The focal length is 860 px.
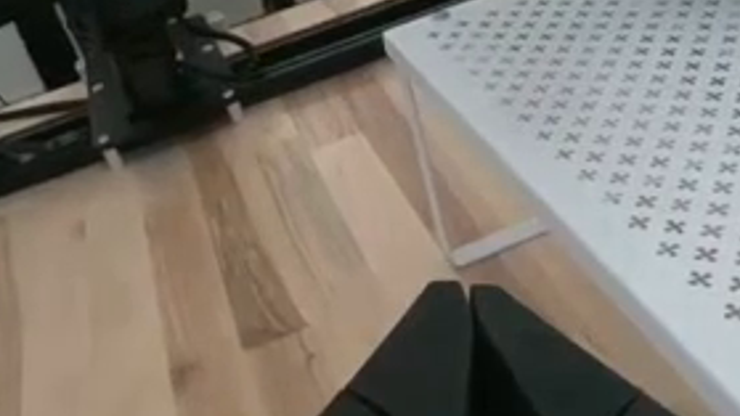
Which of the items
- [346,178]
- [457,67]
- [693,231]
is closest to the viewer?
[693,231]

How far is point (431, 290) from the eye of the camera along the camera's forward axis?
99 mm

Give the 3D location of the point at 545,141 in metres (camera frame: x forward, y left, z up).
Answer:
(0.327, -0.067, 0.025)

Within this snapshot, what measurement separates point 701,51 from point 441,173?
10.41 inches

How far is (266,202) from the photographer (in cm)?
62.2

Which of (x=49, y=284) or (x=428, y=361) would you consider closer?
(x=428, y=361)

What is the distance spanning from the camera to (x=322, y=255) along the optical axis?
55.8 cm

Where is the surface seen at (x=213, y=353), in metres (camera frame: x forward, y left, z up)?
(0.508, 0.091, -0.084)

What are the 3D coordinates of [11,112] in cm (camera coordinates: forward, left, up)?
(83.0, 34.3, 9.2)

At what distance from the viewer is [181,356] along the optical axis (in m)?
0.512

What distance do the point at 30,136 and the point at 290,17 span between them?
0.907 feet

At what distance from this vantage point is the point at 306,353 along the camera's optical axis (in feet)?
1.605

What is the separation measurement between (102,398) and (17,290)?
150 mm

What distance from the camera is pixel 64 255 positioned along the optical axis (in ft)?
2.051

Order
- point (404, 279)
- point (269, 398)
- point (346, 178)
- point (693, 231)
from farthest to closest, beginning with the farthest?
point (346, 178)
point (404, 279)
point (269, 398)
point (693, 231)

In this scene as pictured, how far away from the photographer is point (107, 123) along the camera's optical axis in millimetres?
724

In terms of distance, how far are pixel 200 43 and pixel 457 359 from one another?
28.16 inches

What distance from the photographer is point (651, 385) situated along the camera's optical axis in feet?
1.361

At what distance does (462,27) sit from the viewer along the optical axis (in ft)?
1.378

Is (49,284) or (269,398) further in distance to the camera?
(49,284)

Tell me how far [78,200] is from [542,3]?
16.75 inches

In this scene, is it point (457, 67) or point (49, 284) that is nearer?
point (457, 67)

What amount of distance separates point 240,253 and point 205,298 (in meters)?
0.043
